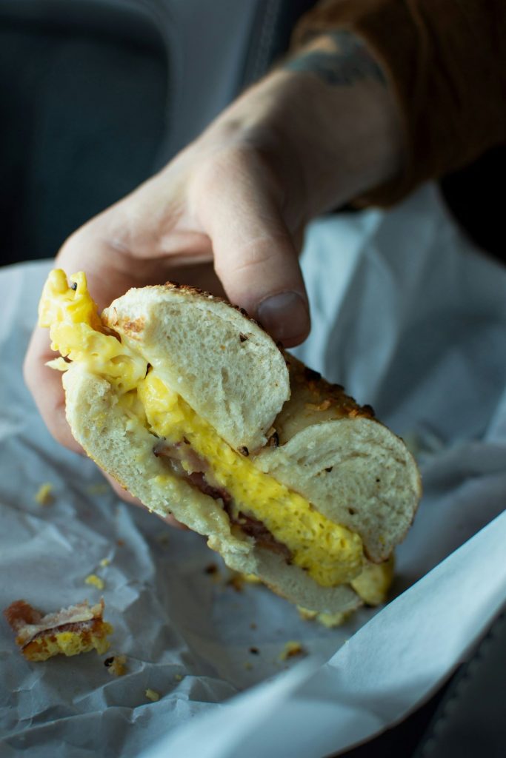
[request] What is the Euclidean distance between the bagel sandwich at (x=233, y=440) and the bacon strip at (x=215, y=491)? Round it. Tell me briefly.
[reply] About 2 centimetres apart.
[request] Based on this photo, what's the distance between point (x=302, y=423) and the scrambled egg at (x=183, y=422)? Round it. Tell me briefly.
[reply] 3 centimetres or so.
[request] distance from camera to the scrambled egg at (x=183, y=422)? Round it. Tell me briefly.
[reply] The scrambled egg at (x=183, y=422) sits about 30 centimetres away.
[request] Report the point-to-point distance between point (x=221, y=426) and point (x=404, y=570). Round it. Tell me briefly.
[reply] I get 10 centimetres.
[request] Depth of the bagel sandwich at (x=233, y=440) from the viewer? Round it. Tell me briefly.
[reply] Roughly 31 centimetres from the viewpoint.
